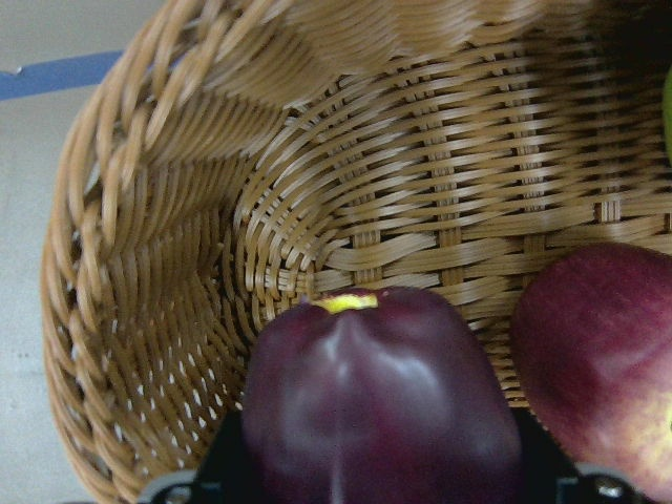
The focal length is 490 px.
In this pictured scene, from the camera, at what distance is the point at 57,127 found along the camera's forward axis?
6.83 inches

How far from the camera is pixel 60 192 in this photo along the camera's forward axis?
116 mm

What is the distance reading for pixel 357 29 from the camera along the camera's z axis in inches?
5.68

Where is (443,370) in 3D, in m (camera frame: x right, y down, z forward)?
(0.029, 0.032, 0.134)

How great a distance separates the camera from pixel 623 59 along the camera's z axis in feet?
0.59

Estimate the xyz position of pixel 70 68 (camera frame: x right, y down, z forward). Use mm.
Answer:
(-93, -64, 169)

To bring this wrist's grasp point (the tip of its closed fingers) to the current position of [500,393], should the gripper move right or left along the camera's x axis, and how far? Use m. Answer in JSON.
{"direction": "right", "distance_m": 0.036}

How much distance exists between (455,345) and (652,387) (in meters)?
0.06

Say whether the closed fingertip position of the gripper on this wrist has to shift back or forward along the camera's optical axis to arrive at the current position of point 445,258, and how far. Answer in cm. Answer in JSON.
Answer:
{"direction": "forward", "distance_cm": 3.2}

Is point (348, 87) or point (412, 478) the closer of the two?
point (412, 478)

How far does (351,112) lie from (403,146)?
0.02 metres

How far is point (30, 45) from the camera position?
0.17 meters

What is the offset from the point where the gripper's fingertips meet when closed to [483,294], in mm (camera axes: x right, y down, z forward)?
(47, -40, 39)

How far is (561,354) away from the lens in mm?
160

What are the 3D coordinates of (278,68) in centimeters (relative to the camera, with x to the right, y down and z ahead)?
(-1.7, -5.2, 13.8)

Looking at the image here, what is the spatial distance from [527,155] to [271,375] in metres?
0.12

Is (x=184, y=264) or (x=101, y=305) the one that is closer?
(x=101, y=305)

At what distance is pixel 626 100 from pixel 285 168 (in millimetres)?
131

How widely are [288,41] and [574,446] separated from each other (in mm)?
151

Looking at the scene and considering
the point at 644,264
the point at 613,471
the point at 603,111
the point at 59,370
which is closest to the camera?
the point at 613,471

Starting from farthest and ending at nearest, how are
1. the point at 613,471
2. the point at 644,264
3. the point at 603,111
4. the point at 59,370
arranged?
the point at 603,111 → the point at 644,264 → the point at 59,370 → the point at 613,471

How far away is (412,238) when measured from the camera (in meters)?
0.19

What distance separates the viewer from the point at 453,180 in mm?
184

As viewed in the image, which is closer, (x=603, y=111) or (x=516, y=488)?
(x=516, y=488)

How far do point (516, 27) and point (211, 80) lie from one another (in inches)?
4.33

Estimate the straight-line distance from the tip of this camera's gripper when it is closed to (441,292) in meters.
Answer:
0.06

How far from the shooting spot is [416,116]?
0.582 ft
